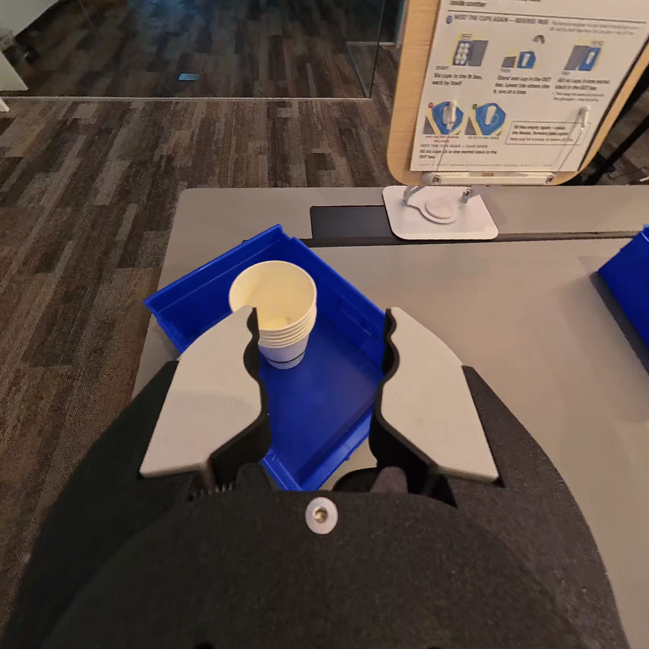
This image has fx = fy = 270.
distance from camera to the point at (x=18, y=21): 254.2 cm.
the point at (x=38, y=407) camera depth: 102.3 cm.
the point at (x=251, y=214) z distance from camera: 55.7 cm.
the point at (x=413, y=531) z distance from camera: 4.8 cm.
camera-to-point at (x=72, y=336) distance: 116.7 cm.
shallower of the point at (x=119, y=107) and the point at (x=432, y=47): The point at (x=432, y=47).
